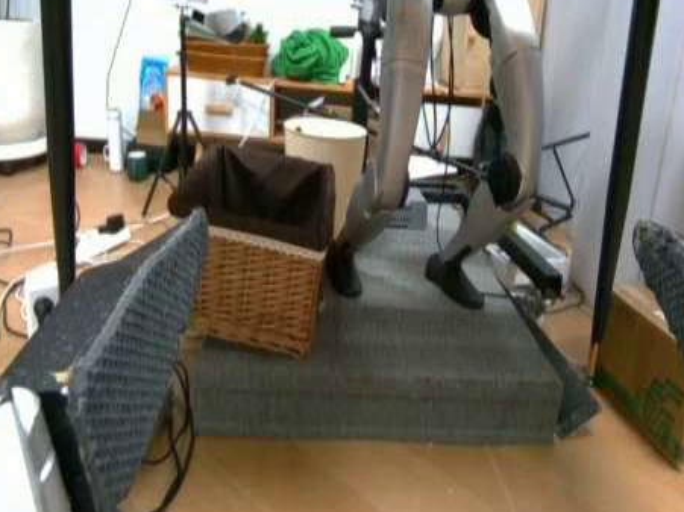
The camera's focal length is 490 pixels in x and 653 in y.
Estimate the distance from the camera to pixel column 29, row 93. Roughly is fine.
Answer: 7 feet
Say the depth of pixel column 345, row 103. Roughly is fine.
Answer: 8 feet
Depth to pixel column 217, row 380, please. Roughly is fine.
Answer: 3 feet
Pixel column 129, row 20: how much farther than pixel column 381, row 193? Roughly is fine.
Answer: 5 feet
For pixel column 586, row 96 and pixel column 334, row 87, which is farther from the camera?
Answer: pixel column 334, row 87
